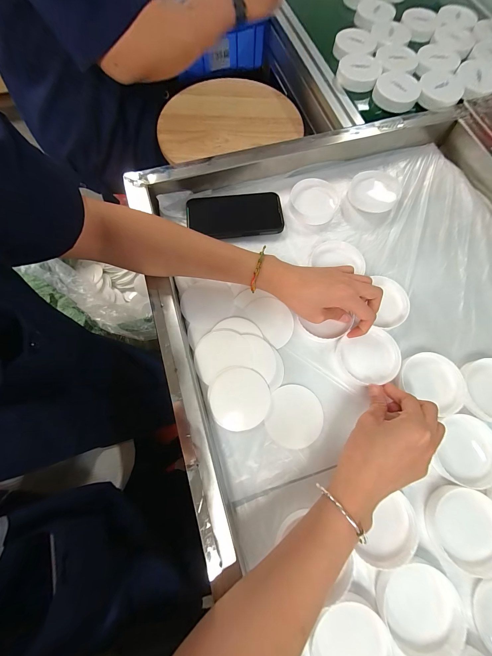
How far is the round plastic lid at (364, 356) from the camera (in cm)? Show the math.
Edge pixels: (335, 356), (401, 356)
Actual size ≈ 8.6 cm
Size in the image = 401 − 335 = 66 px
Focal length ≈ 260 px
Distance = focal length × actual size ÷ size in the image = 260 × 8.6 ÷ 66 = 33.9 cm
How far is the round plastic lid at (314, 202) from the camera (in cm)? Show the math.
Edge pixels: (289, 201), (339, 201)
Actual size ≈ 8.0 cm
Size in the image = 339 − 289 = 50 px
Distance = focal length × actual size ÷ size in the image = 260 × 8.0 ÷ 50 = 41.6 cm
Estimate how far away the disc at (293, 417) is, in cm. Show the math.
Edge pixels: (293, 384), (293, 450)
Actual size ≈ 8.1 cm
Size in the image = 450 − 384 = 66 px
Distance = focal length × actual size ÷ size in the image = 260 × 8.1 ÷ 66 = 31.9 cm
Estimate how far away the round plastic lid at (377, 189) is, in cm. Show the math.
Edge pixels: (347, 192), (400, 192)
Actual size ≈ 8.9 cm
Size in the image = 400 − 347 = 53 px
Distance = focal length × actual size ÷ size in the image = 260 × 8.9 ÷ 53 = 43.7 cm
